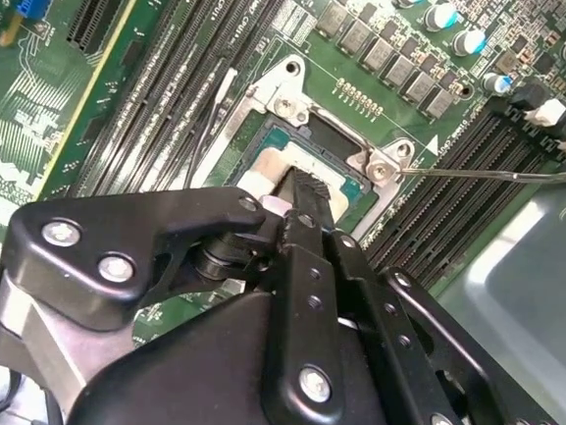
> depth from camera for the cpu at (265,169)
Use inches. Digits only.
6.1
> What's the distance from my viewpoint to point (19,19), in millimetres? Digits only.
131
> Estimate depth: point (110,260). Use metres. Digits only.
0.071
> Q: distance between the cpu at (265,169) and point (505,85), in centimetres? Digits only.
9.7
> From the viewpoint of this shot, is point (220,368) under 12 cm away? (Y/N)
Y
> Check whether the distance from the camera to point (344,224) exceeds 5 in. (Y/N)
Y
